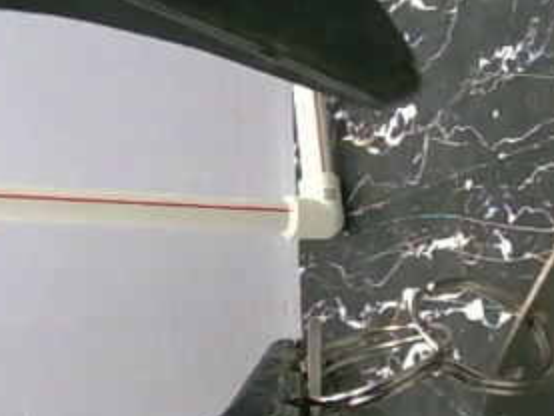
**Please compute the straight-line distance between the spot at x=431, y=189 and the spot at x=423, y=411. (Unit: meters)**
0.152 m.

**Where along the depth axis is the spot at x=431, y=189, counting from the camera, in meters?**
0.586 m.

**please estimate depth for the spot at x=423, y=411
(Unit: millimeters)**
581 mm.

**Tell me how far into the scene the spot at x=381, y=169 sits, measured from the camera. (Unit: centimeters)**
64.8 cm.

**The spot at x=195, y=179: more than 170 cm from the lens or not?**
No.

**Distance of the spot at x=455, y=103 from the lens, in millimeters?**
565 mm.

